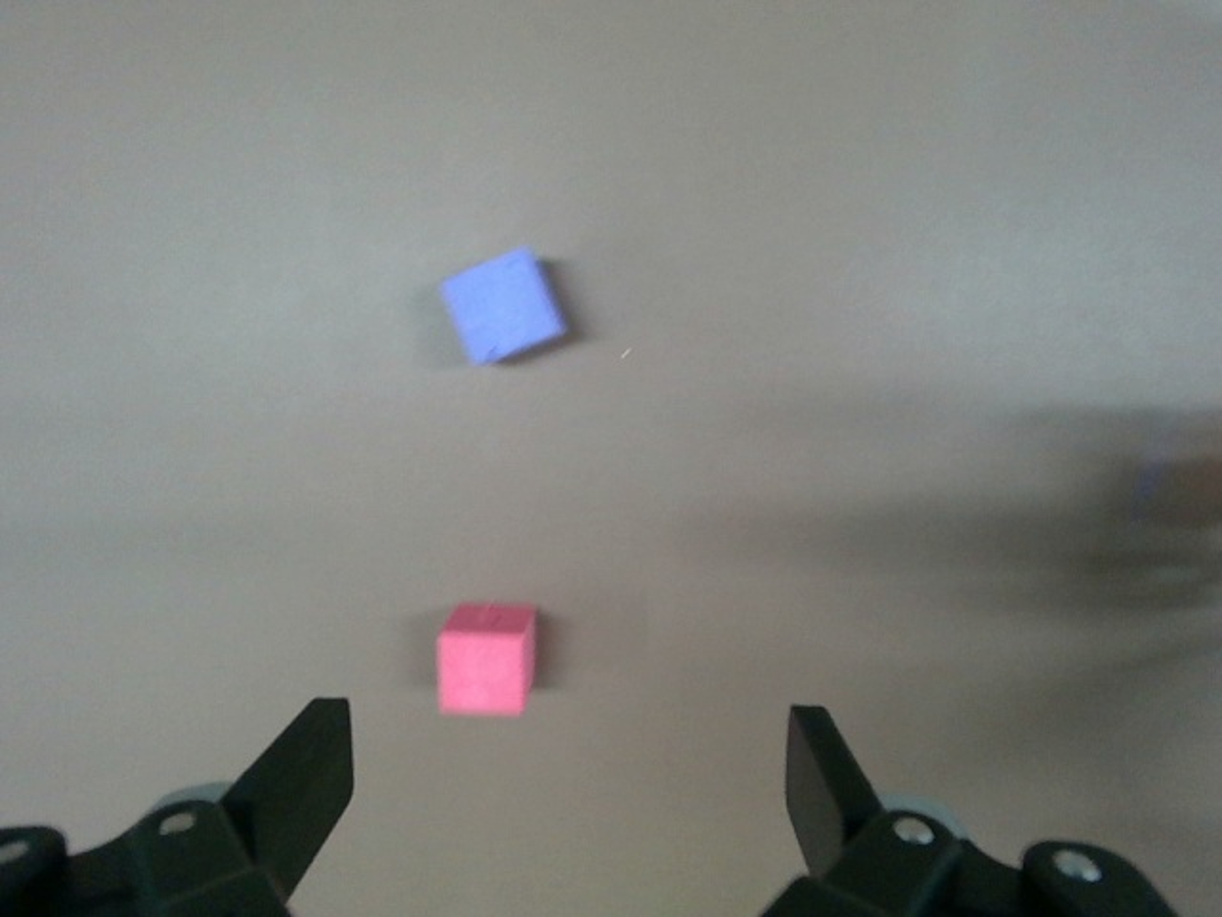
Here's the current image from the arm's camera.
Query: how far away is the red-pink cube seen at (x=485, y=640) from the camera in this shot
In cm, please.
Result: Somewhere near 51.6 cm.
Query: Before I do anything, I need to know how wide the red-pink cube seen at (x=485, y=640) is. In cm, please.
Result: I'd estimate 6.7 cm.
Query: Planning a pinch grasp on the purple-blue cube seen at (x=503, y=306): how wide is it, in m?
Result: My estimate is 0.066 m.
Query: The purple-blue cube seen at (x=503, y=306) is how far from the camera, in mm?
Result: 478 mm, roughly.
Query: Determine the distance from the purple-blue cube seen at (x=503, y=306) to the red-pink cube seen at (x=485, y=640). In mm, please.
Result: About 229 mm apart.
